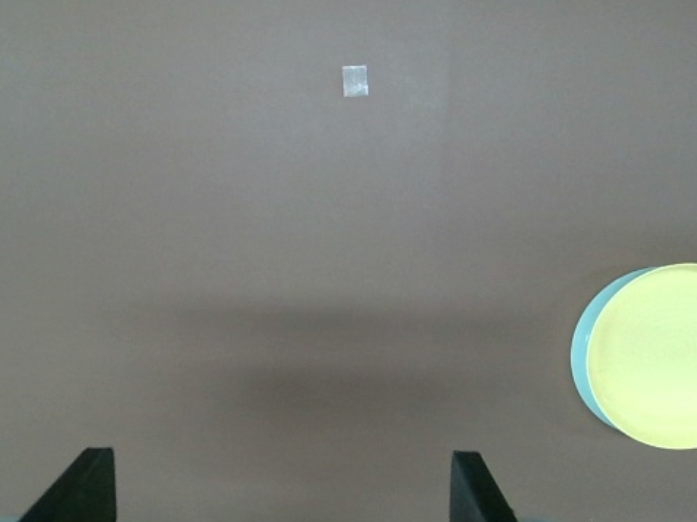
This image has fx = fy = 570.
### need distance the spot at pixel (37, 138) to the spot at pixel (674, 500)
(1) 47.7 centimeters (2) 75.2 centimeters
2

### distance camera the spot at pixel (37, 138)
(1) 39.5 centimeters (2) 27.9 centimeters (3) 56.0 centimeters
3

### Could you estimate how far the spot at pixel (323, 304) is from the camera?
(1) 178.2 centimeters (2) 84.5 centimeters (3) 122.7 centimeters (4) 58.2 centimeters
4

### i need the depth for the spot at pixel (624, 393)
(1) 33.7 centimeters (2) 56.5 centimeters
2

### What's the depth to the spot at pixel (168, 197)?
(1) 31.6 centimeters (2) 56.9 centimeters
2

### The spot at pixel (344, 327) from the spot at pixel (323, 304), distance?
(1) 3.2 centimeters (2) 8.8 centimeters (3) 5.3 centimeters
1

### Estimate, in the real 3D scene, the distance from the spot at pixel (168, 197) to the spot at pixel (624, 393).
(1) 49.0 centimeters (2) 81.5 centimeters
1

